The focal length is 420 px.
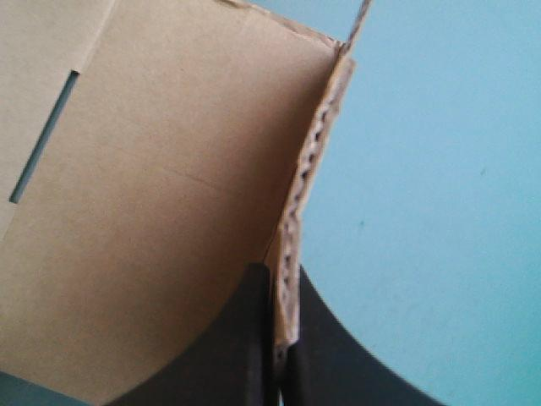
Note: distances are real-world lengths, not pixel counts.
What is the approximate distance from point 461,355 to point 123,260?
0.622ft

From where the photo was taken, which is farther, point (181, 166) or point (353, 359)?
point (181, 166)

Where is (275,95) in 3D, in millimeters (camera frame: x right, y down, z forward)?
(3, -42, 201)

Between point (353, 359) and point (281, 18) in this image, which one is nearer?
point (353, 359)

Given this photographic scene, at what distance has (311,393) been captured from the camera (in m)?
0.06

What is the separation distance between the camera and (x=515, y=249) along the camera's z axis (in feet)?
0.83

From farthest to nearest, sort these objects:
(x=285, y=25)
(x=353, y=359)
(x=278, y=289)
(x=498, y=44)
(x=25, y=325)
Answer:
(x=498, y=44) > (x=285, y=25) > (x=25, y=325) > (x=278, y=289) > (x=353, y=359)

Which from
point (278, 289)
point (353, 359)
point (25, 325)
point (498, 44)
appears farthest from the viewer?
point (498, 44)

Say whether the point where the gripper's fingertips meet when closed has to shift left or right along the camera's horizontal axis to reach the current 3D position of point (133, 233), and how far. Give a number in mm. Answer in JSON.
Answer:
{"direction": "left", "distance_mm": 59}

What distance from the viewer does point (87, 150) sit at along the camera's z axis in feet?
0.58

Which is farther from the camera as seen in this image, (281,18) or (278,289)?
(281,18)

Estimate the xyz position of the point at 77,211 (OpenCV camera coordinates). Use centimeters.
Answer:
(-7.9, 1.1, 17.4)

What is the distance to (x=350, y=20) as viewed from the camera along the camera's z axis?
0.22m

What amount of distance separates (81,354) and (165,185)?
0.250 feet

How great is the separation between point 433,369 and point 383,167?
4.46 inches

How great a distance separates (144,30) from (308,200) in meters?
0.11

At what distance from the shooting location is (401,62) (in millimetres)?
232

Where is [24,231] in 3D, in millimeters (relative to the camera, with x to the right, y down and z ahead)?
(-98, 19, 168)

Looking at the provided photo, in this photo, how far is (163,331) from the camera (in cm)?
18.1

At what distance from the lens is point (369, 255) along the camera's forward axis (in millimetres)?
220

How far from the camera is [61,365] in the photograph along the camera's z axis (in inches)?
6.66

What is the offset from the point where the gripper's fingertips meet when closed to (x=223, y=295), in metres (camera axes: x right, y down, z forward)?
(-0.022, 0.018, 0.066)

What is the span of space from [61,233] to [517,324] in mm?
253

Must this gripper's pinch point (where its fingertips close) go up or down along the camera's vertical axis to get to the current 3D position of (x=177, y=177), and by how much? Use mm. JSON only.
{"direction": "up", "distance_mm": 35}

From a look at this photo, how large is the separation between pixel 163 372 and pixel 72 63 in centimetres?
15.0

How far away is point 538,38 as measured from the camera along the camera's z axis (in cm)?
26.7

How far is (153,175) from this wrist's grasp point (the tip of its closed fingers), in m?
0.09
